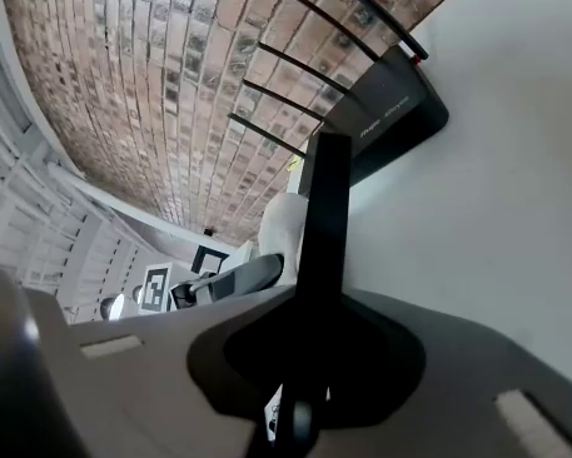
Between the router at (384, 114) and the surface at (452, 163), the one that comes first in depth is the surface at (452, 163).
From the lens, the surface at (259, 265) is about 19.7 centimeters away.
The camera sees the surface at (452, 179) at a depth of 12.1 centimeters.
The router at (384, 114) lies at a distance from the surface at (452, 179) of about 9.9 centimeters.
The camera sees the surface at (198, 31) at a depth of 28.8 centimeters.
